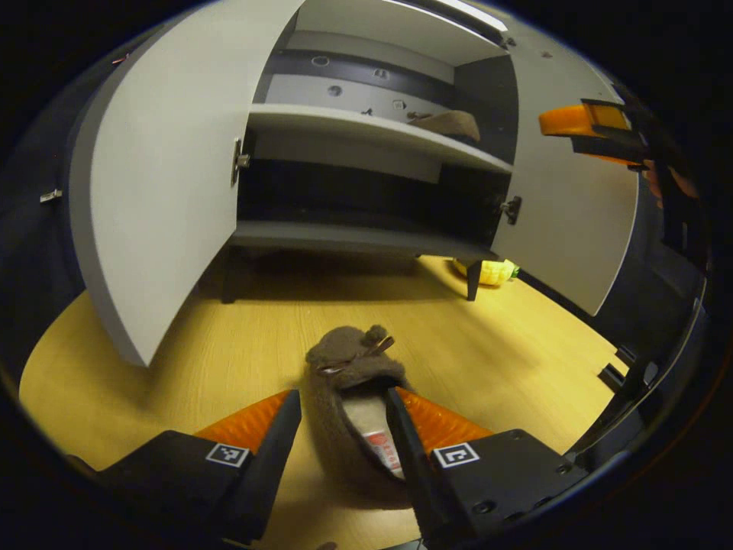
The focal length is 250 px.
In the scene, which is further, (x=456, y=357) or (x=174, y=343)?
(x=456, y=357)

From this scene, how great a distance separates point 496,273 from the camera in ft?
1.77

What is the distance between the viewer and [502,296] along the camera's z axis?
54.1 cm

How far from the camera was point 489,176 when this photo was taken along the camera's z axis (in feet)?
1.42

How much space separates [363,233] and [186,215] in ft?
0.91

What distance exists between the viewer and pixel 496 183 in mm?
415

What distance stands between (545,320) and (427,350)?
37.2 cm

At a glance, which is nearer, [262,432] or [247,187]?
[262,432]

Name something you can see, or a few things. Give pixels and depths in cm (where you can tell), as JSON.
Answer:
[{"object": "yellow wood floor", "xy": [201, 359], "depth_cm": 21.8}, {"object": "brown fuzzy shoe", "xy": [353, 382]}]

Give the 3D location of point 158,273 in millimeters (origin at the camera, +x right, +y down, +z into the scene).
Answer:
(-114, -2, 99)

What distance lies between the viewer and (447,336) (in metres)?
0.36

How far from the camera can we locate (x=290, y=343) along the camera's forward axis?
0.28 metres

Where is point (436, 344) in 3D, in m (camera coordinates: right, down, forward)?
(0.105, 0.115, 0.338)

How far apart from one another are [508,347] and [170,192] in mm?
479

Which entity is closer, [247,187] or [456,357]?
[456,357]

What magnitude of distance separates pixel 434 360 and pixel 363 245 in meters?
0.21

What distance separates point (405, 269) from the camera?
22.81 inches

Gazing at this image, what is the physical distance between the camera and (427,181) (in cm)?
60.0
